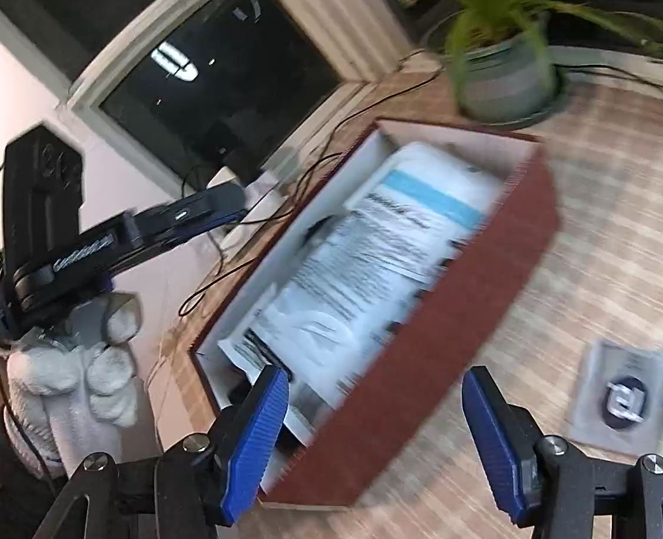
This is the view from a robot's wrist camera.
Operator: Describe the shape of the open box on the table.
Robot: The open box is a long rectangle.
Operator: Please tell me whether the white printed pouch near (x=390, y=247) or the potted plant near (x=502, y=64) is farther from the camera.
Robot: Farther: the potted plant
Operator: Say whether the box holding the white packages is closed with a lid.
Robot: No, the box is open at the top.
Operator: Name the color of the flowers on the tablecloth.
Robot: The tablecloth has a checked pattern in beige and brown tones, with no flowers plain to see.
